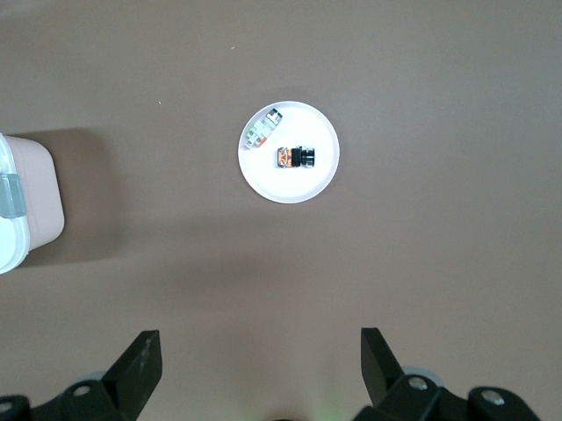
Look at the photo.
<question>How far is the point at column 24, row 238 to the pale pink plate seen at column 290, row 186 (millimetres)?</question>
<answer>440 millimetres</answer>
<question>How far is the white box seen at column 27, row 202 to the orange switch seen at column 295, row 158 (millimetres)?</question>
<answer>448 millimetres</answer>
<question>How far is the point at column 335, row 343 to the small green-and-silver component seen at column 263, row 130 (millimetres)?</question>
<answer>444 millimetres</answer>
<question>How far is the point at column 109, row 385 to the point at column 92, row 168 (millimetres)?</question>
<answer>631 millimetres</answer>
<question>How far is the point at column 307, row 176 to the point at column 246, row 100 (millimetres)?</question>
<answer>180 millimetres</answer>
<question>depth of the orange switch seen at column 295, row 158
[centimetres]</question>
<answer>61.7 centimetres</answer>
